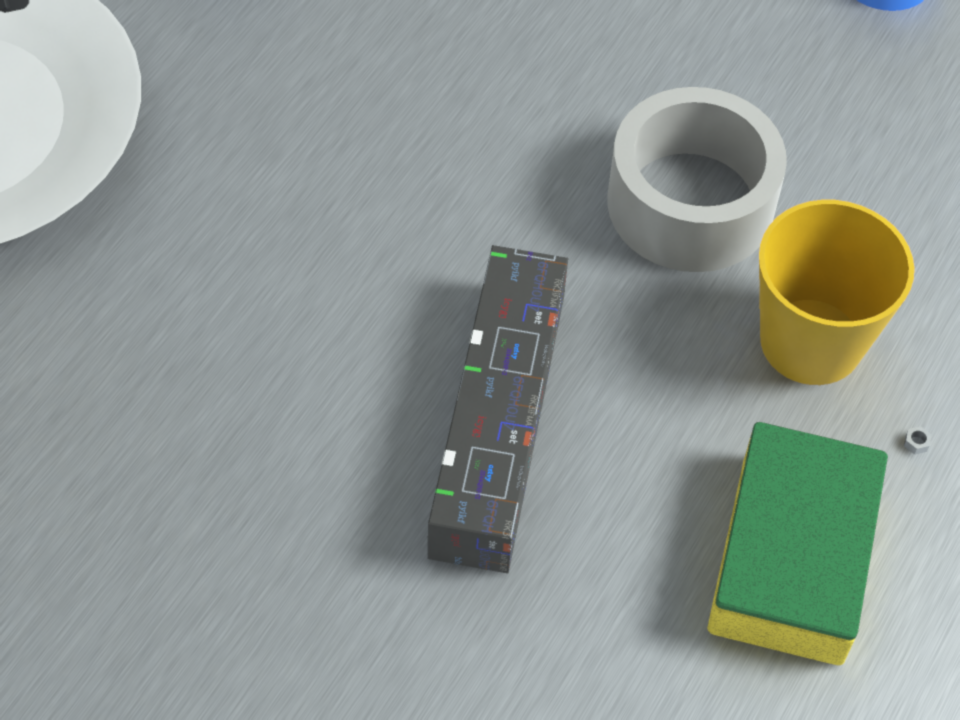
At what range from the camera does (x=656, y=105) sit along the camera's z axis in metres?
1.119

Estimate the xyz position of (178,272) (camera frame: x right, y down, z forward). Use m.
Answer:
(-0.173, -0.050, 1.106)

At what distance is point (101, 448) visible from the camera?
1042mm

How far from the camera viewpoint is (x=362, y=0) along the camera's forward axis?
4.008ft

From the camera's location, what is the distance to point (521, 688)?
0.974 meters

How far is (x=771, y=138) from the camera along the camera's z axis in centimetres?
110.8

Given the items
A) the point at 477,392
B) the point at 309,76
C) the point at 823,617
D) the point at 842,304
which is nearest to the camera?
the point at 823,617

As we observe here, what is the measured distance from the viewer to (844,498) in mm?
994

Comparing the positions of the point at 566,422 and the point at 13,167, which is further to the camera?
the point at 13,167

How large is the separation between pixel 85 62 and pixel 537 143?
28.1cm

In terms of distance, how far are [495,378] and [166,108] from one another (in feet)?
0.971

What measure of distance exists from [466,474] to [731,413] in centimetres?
16.6

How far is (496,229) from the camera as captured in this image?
1128 millimetres

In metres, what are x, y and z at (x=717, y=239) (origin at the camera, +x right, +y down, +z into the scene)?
(0.135, -0.068, 1.089)

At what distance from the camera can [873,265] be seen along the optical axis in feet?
3.479

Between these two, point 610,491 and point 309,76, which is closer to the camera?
point 610,491

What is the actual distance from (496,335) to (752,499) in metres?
0.164
